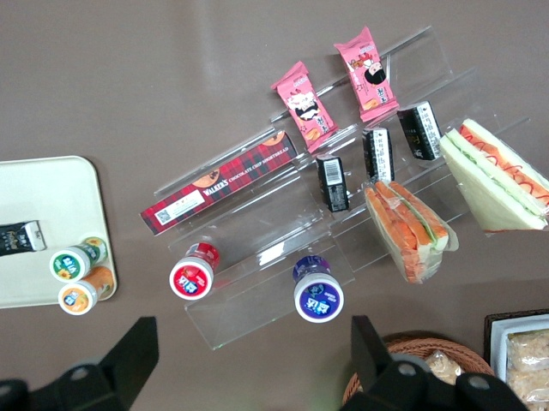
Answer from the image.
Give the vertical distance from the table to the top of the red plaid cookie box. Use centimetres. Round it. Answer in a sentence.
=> The top of the red plaid cookie box is 11cm above the table.
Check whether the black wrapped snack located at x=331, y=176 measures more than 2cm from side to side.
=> Yes.
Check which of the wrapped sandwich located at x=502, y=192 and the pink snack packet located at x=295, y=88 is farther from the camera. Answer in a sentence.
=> Between the pink snack packet located at x=295, y=88 and the wrapped sandwich located at x=502, y=192, the one that lies farther from the camera is the pink snack packet.
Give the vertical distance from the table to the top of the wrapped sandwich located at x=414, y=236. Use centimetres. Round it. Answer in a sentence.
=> Measured up from the table, the highest point of the wrapped sandwich located at x=414, y=236 is at 26cm.
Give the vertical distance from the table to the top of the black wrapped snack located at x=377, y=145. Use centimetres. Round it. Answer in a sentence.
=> Measured up from the table, the highest point of the black wrapped snack located at x=377, y=145 is at 14cm.
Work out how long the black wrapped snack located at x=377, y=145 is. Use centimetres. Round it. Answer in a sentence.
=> The longest visible dimension of the black wrapped snack located at x=377, y=145 is 7cm.
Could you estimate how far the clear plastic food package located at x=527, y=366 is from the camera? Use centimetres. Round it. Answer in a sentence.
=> The distance between the lens and the clear plastic food package located at x=527, y=366 is 60cm.
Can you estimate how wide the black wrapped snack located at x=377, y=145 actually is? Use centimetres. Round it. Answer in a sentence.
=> The real width of the black wrapped snack located at x=377, y=145 is roughly 3cm.
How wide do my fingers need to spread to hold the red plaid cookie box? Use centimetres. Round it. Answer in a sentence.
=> The width of the red plaid cookie box is 4cm.
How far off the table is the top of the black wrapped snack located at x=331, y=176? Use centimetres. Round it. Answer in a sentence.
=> Measured up from the table, the highest point of the black wrapped snack located at x=331, y=176 is at 14cm.
